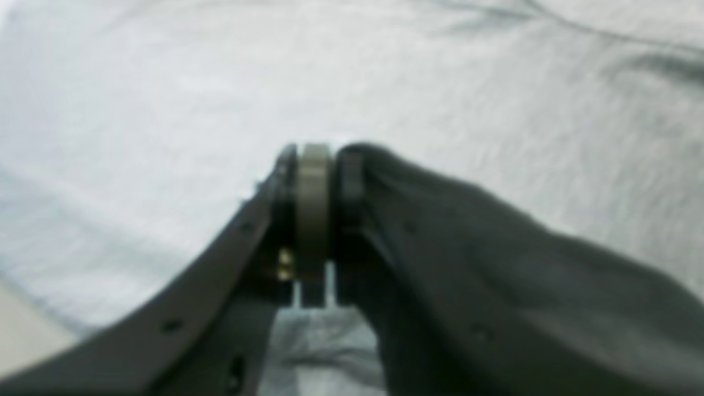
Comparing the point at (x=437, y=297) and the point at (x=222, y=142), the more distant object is the point at (x=222, y=142).
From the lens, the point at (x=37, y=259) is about 0.25m away.
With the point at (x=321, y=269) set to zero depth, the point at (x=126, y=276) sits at 0.14m.
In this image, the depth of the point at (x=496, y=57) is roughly 0.22m.
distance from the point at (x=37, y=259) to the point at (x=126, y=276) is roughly 0.08m
